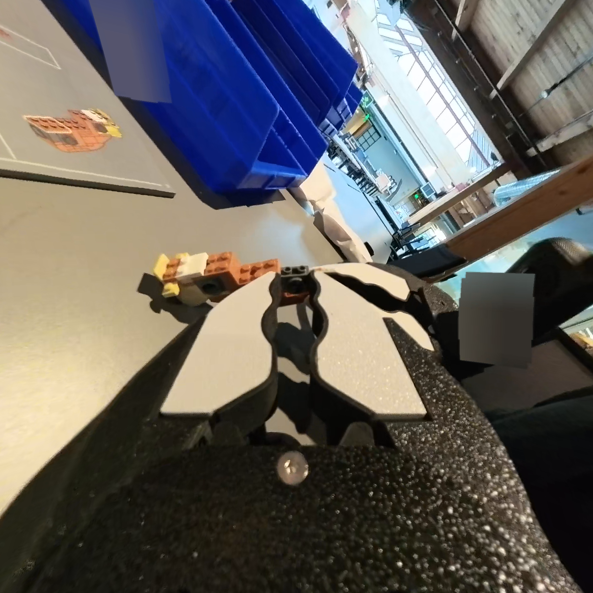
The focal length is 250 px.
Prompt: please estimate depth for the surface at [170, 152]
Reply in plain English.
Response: The depth of the surface at [170, 152] is 23.9 centimeters.

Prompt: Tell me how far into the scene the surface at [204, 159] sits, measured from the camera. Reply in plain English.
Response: The depth of the surface at [204, 159] is 24.7 centimeters.

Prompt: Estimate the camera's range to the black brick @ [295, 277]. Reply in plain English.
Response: The black brick @ [295, 277] lies at roughly 13.7 centimeters from the camera.

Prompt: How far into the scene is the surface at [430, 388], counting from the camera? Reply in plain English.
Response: Measured from the camera, the surface at [430, 388] is 6.8 centimeters away.

